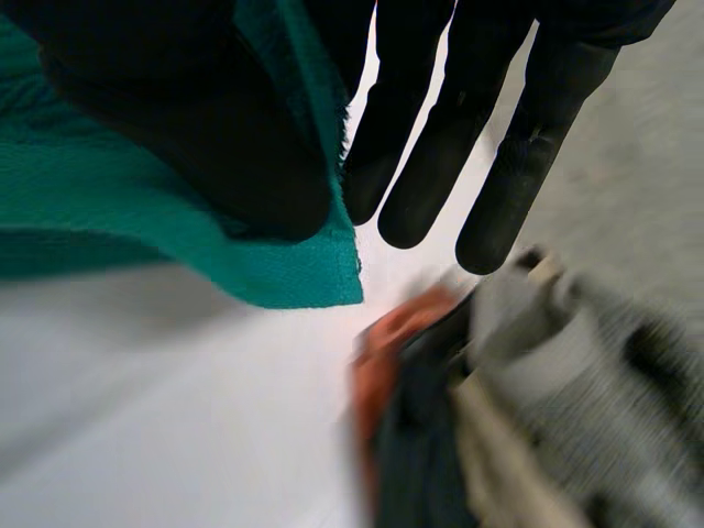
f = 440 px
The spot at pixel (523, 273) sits 291 millimeters from the camera.
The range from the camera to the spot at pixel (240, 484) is 209 millimeters.
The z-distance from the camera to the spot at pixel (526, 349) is 219 millimeters.
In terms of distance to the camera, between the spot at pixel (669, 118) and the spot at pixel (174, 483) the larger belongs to the spot at pixel (669, 118).
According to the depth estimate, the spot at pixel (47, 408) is 151 millimeters from the camera.
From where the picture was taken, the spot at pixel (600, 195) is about 569 millimeters away.
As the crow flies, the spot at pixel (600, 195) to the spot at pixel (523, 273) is 365 millimeters.
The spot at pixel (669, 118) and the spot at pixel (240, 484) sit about 594 millimeters from each other.
